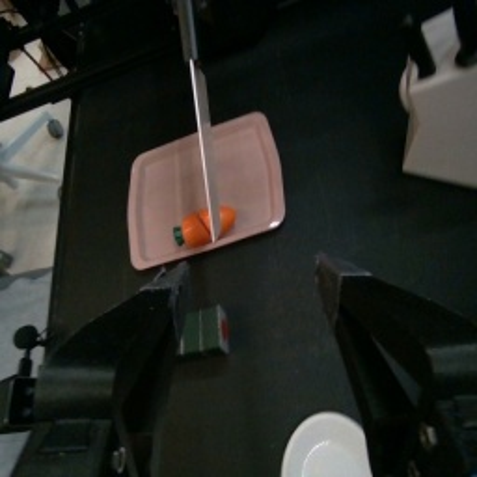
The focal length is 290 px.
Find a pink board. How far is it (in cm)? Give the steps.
Position in the image: (166, 181)
Edges: (130, 215), (278, 166)
Apparent size = sqrt((278 - 130)^2 + (215 - 166)^2) = 156 px
Real size: about 22.6 cm
Depth = focal length * real size / apparent size = 290 * 22.6 / 156 = 42.0 cm
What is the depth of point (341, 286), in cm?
11.9
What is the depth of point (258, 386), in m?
0.331
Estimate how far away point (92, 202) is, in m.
0.481
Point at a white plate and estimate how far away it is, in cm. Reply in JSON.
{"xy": [325, 444], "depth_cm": 29.6}
